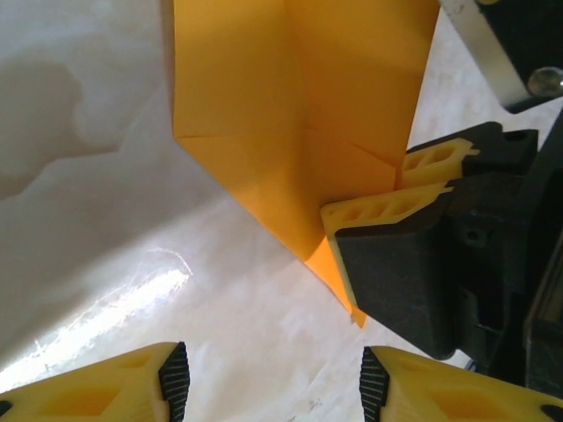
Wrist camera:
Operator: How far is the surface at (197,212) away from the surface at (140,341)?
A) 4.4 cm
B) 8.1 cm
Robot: A
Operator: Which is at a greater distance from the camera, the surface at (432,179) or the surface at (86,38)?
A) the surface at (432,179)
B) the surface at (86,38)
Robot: A
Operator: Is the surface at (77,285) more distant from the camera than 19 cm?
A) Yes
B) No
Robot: B
